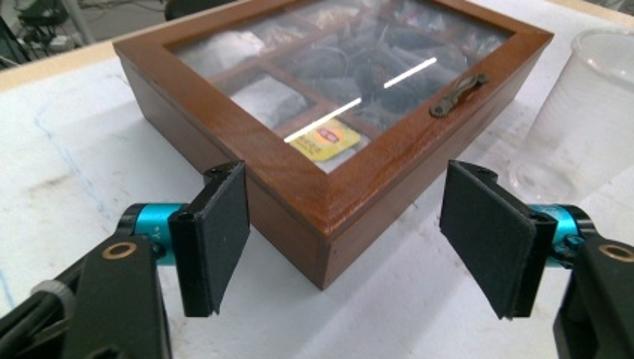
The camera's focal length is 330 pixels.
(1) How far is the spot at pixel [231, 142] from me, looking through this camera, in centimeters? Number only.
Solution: 15.9
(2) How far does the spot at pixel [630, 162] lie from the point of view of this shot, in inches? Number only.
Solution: 6.8
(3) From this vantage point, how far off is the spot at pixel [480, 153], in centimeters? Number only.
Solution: 24.9
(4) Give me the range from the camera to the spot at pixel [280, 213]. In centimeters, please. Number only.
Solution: 15.1
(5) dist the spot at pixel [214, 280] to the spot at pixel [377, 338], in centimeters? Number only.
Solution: 10.9
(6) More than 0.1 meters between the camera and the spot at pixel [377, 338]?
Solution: yep
